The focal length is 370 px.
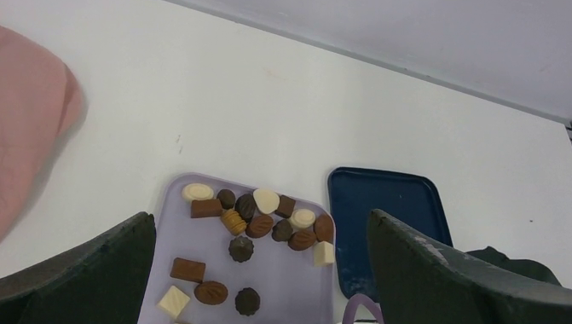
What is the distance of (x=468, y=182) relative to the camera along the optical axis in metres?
0.626

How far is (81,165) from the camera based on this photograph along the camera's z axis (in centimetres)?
40.8

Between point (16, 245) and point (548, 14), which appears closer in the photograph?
point (16, 245)

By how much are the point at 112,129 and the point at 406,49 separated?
1.708 feet

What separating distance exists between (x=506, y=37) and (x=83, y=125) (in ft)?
2.245

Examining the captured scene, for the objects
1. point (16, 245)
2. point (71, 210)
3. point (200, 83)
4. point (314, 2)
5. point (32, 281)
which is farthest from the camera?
point (314, 2)

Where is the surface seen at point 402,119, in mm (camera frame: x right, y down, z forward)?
(197, -71, 639)

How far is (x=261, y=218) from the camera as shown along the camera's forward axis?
44.2 centimetres

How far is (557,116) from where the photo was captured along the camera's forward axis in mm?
827

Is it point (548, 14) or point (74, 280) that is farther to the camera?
point (548, 14)

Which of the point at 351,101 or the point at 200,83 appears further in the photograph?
the point at 351,101

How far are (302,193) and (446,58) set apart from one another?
0.412 m

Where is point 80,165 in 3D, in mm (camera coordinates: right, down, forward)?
(-236, 4, 408)

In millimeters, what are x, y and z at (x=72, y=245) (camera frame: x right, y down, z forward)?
(-224, 87, 368)

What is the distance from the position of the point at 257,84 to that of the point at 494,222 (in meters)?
0.437

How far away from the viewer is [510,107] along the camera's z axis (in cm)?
78.2

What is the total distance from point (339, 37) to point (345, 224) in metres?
0.344

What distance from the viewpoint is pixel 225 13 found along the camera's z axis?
61.5 cm

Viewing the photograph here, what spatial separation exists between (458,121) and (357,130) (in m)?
0.226

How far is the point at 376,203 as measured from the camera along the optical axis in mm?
536

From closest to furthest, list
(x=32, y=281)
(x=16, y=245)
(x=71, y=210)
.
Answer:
(x=32, y=281) → (x=16, y=245) → (x=71, y=210)

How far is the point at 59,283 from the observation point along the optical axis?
0.250 feet

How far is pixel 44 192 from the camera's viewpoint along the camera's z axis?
381 mm
